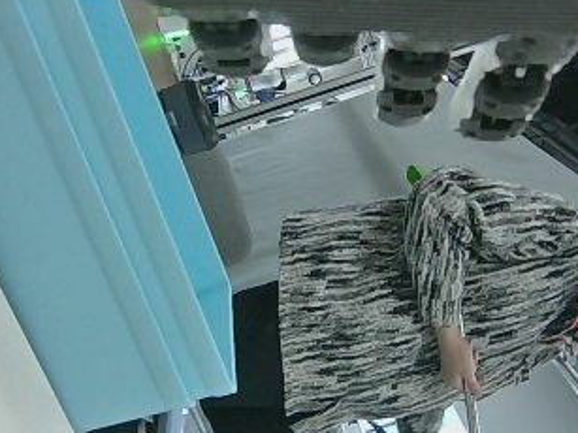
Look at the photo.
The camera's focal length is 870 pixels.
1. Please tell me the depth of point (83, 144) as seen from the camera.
Maybe 57.6 centimeters.
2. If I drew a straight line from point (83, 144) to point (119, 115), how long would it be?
It comes to 3.0 centimeters.
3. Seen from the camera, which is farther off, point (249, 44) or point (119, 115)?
Point (119, 115), it's more distant.
